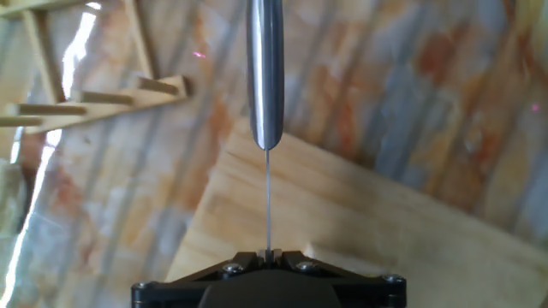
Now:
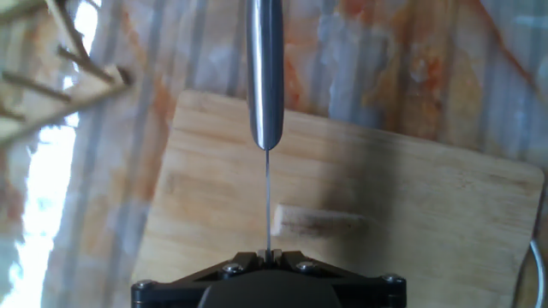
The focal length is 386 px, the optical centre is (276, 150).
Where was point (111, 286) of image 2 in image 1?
[144, 278]
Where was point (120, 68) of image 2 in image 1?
[185, 78]
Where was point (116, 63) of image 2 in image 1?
[182, 74]
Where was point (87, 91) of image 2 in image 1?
[149, 98]
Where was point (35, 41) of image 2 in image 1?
[103, 32]
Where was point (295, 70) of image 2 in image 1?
[353, 115]
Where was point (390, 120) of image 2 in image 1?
[433, 182]
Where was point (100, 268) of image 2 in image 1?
[136, 260]
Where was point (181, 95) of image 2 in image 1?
[238, 121]
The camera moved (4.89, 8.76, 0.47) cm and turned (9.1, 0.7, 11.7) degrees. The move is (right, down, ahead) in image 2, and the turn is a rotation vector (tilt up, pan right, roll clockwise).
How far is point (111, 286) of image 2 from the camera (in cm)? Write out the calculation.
Match in image 1: (144, 278)
Lens distortion: small
With the camera's turn undone = (144, 278) rotated by (-9.1, -0.7, -11.7) degrees = (166, 378)
Shift in y = 378 - 286 = 92 px
Pixels from centre = 378 - 150 = 228 px
Depth = (focal length · move down - pixels from centre · move ahead) / shift = (386 · 8.76 - 228 · 0.47) / 92 = (3381.36 - 107.16) / 92 = 3274.2 / 92 = 35.6 cm
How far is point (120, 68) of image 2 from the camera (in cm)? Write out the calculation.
Match in image 1: (185, 78)
Lens distortion: small
With the camera's turn undone = (185, 78) rotated by (-9.1, -0.7, -11.7) degrees = (175, 160)
Shift in y = 160 - 68 = 92 px
Pixels from centre = 160 - 150 = 10 px
Depth = (focal length · move down - pixels from centre · move ahead) / shift = (386 · 8.76 - 10 · 0.47) / 92 = (3381.36 - 4.7) / 92 = 3376.66 / 92 = 36.7 cm
